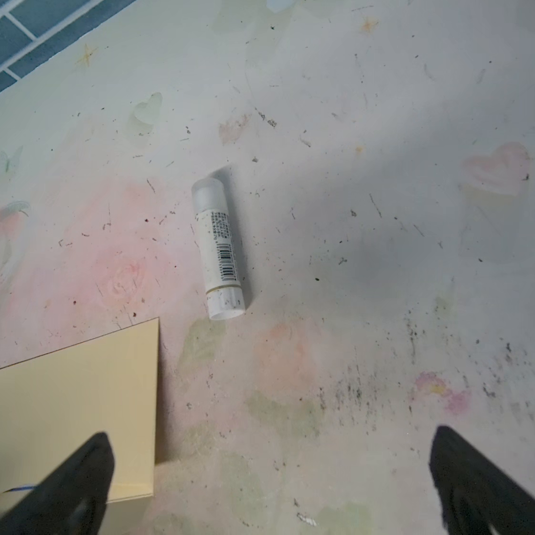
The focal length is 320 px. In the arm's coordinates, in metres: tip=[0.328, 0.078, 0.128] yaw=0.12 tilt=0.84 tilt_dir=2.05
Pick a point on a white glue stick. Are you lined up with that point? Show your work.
White glue stick: at (221, 250)
Spot straight below the gripper: (332, 406)
Gap right in the image ≈ -0.065 m
Gap up in the image ≈ 0.094 m
Image right, in the arm's axes = (cos(yaw), sin(yaw)) = (cos(0.12), sin(0.12)) = (0.993, 0.120)
Image up, in the arm's axes = (-sin(yaw), cos(yaw)) = (-0.120, 0.993)
Move = gap right · image right + gap up · image up = -0.065 · (0.993, 0.120) + 0.094 · (-0.120, 0.993) = (-0.076, 0.086) m
Goal = tip + move = (0.328, 0.078) + (-0.076, 0.086) = (0.252, 0.164) m
Length of the move = √((-0.076)² + 0.086²) = 0.115 m
Lined up (within 0.02 m)? 0.115 ≥ 0.02, so no
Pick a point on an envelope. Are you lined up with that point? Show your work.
Envelope: at (59, 409)
Spot straight below the gripper: (332, 406)
Gap right in the image ≈ -0.225 m
Gap up in the image ≈ -0.007 m
Image right, in the arm's axes = (cos(yaw), sin(yaw)) = (cos(0.12), sin(0.12)) = (0.993, 0.120)
Image up, in the arm's axes = (-sin(yaw), cos(yaw)) = (-0.120, 0.993)
Move = gap right · image right + gap up · image up = -0.225 · (0.993, 0.120) + (-0.007) · (-0.120, 0.993) = (-0.223, -0.034) m
Goal = tip + move = (0.328, 0.078) + (-0.223, -0.034) = (0.105, 0.044) m
Length of the move = √((-0.223)² + (-0.034)²) = 0.226 m
Lined up (within 0.02 m)? 0.226 ≥ 0.02, so no
